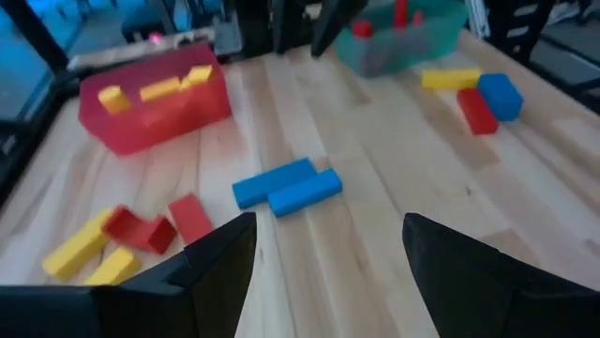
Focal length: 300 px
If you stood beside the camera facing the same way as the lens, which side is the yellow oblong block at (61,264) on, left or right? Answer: Left.
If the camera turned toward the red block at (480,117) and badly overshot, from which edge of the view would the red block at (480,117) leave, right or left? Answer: Left.
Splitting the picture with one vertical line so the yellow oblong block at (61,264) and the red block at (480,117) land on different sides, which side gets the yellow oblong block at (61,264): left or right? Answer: Left.
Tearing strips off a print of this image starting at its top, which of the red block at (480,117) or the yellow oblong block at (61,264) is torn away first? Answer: The red block.
